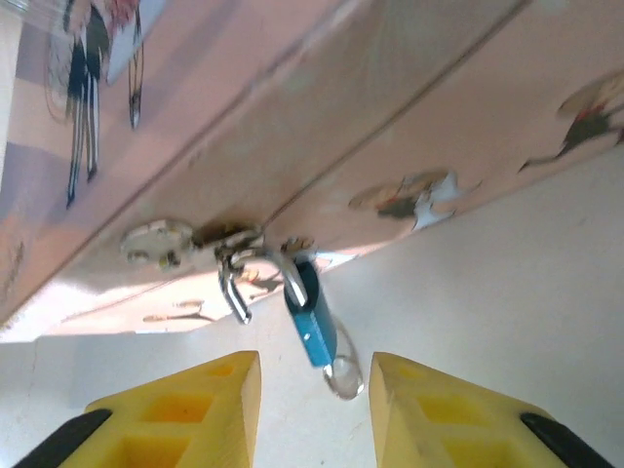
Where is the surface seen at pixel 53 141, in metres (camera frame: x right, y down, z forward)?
(-0.087, -0.031, 0.128)

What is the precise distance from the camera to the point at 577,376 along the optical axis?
91 mm

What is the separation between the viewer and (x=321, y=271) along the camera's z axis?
0.484ft

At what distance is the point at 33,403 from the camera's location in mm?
362

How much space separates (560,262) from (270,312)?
0.358ft

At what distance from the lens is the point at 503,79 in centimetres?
6.4

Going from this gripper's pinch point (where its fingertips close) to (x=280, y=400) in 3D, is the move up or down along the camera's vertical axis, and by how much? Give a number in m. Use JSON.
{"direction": "down", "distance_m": 0.033}

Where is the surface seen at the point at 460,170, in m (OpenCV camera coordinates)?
(0.036, -0.015, 0.091)

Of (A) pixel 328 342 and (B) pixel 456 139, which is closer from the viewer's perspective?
(B) pixel 456 139

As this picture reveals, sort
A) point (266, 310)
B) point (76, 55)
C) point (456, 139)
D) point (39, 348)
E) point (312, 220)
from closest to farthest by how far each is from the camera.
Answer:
point (456, 139) → point (312, 220) → point (76, 55) → point (266, 310) → point (39, 348)

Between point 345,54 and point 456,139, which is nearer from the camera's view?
point 345,54

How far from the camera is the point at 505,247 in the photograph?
0.352 ft

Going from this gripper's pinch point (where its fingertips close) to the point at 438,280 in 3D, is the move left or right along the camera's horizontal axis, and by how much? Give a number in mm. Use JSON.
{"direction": "right", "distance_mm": 38}

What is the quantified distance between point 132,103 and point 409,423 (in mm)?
85

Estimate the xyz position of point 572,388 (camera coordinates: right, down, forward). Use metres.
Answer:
(0.064, 0.037, 0.092)

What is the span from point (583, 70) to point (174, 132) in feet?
0.24

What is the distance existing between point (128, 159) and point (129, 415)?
5.0 cm

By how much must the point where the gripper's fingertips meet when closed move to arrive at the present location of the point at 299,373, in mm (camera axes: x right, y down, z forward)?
(-5, 21, 56)

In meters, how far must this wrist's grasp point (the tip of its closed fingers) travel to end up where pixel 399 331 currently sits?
0.04

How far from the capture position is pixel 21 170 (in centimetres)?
15.6

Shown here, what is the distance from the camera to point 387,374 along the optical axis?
0.256 ft

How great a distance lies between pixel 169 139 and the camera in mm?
70

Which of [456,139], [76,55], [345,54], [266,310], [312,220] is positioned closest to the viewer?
[345,54]

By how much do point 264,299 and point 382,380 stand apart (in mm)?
98

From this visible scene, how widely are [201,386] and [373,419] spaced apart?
0.04 m

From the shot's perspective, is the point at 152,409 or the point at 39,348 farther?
the point at 39,348

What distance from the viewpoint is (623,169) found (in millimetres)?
92
